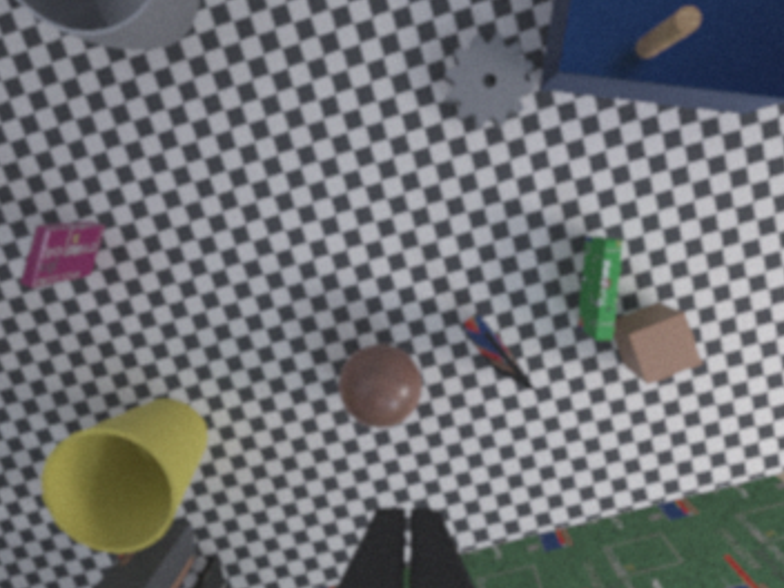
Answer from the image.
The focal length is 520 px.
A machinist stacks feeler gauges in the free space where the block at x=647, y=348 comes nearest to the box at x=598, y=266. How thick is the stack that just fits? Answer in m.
0.010 m.
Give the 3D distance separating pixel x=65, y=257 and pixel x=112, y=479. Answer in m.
0.157 m.
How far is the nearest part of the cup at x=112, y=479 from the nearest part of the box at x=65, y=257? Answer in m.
0.091 m.
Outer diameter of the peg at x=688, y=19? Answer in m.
0.012 m.
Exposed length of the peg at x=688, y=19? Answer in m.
0.045 m.
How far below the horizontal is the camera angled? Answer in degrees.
80 deg.
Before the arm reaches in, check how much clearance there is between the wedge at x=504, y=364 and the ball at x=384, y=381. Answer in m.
0.041 m.
